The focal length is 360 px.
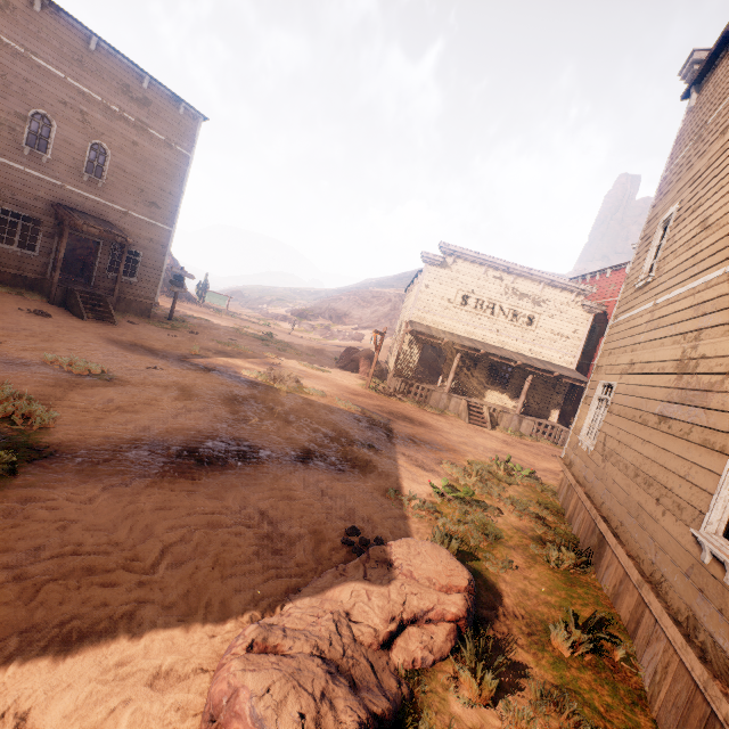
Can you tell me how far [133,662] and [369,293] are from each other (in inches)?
2375

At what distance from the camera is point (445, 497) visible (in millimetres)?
7496

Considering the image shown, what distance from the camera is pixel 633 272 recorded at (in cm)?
941

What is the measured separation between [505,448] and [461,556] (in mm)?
10069

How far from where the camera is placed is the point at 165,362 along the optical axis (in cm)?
1159

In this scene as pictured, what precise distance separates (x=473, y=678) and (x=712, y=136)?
1005 cm

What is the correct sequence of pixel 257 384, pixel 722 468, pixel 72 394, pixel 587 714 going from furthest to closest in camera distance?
pixel 257 384, pixel 72 394, pixel 722 468, pixel 587 714

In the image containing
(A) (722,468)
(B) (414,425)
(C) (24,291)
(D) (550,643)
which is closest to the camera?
(A) (722,468)

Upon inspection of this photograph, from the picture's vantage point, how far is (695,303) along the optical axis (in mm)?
5426

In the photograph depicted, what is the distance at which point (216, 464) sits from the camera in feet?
20.1

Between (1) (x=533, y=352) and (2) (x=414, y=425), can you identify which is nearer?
(2) (x=414, y=425)

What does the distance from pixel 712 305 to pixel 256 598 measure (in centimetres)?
670

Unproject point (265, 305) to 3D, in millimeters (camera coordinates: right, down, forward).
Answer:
(-17874, -10642, 66125)

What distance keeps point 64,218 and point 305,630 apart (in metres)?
18.2

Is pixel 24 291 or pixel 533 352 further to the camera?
pixel 533 352

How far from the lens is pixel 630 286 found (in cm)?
930

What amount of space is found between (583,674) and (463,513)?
10.6 ft

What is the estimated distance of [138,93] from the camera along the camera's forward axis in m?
16.7

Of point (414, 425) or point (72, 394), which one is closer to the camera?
point (72, 394)

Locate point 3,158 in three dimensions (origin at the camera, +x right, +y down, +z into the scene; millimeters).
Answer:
(-13731, -7831, 13883)

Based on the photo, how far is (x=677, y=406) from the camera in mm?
4984

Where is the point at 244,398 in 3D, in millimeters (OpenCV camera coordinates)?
(-3428, 959, 10398)

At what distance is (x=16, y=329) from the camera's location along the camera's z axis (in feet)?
33.8
